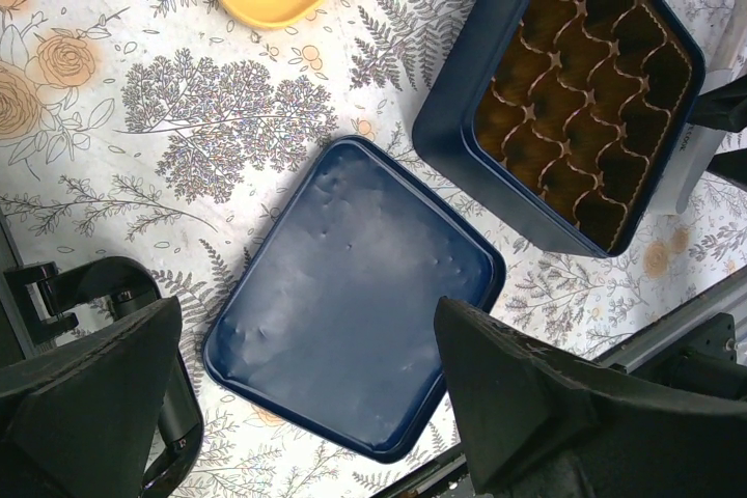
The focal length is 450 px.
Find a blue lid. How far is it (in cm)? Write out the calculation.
Pixel: (322, 341)
Endpoints: (290, 421), (432, 191)
Apparent span = sqrt((432 - 290)^2 + (421 - 191)^2) = 270 px
Real span ≈ 19.4 cm
Depth = focal length * real span / apparent span = 450 * 19.4 / 270 = 32.3 cm
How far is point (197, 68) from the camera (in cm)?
26.2
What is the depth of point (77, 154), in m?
0.243
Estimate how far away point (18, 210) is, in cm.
23.6
